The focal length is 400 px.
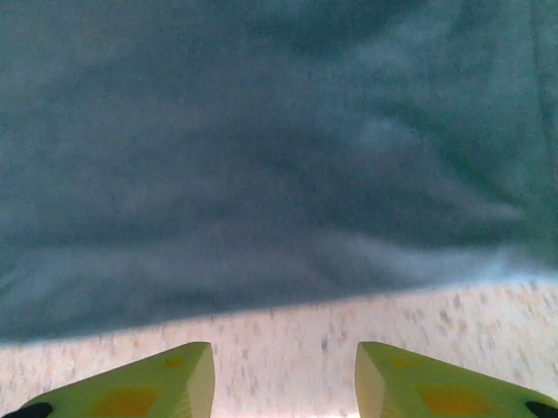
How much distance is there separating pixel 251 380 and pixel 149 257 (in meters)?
0.069

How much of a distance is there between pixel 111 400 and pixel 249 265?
0.096 metres

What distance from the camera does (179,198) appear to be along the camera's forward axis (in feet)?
0.548

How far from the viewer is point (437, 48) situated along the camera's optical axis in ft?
0.460

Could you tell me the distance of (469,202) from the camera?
5.65 inches

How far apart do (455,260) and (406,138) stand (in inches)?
1.91

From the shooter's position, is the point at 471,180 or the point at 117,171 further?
the point at 117,171

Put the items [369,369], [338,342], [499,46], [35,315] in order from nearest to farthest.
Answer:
[369,369]
[499,46]
[338,342]
[35,315]

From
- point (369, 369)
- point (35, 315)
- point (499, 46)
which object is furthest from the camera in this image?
point (35, 315)

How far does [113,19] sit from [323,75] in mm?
93

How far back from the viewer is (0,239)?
0.189 m

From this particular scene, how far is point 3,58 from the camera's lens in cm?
18.0

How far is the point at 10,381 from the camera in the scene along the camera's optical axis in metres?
0.197

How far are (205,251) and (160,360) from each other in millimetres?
89

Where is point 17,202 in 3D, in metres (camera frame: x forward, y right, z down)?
(0.185, -0.123, -0.003)

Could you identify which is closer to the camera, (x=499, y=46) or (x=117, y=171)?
(x=499, y=46)

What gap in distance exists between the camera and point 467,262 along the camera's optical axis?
0.477 ft

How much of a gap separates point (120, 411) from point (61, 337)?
0.469 feet

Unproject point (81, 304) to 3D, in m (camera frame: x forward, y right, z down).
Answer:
(0.183, -0.091, 0.045)

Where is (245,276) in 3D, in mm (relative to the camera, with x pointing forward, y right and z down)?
(165, -14, 28)

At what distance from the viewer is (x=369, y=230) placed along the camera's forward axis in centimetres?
15.2

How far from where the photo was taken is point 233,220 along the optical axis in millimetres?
163

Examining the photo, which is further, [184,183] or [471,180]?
[184,183]
